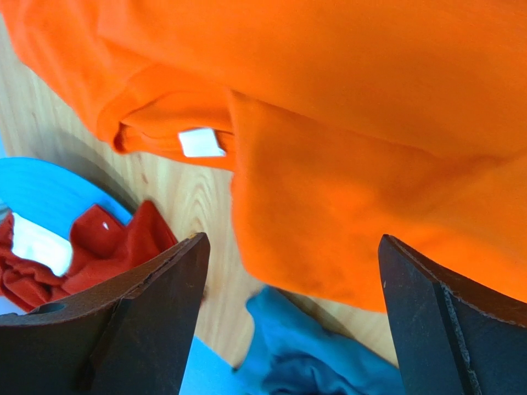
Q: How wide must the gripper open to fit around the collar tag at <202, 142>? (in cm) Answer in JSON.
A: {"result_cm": 1.9}
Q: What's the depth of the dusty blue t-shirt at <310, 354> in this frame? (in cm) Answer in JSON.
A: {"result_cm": 26.9}
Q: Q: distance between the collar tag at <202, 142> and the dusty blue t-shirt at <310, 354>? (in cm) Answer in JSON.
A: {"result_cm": 17.5}
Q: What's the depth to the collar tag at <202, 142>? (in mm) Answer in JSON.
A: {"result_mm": 242}
